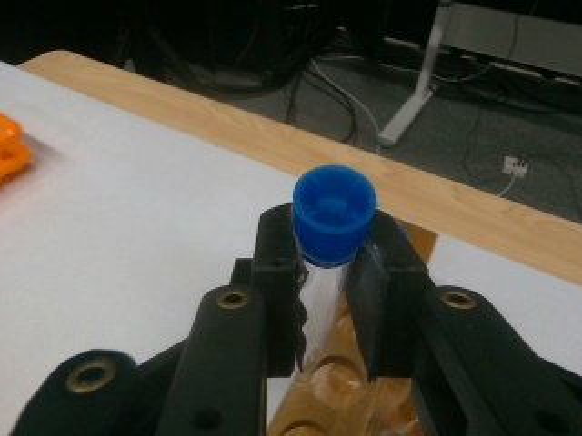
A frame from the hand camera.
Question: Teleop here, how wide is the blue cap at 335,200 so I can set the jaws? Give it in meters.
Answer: Approximately 0.016 meters

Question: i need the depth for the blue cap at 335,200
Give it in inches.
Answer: Approximately 3.3 inches

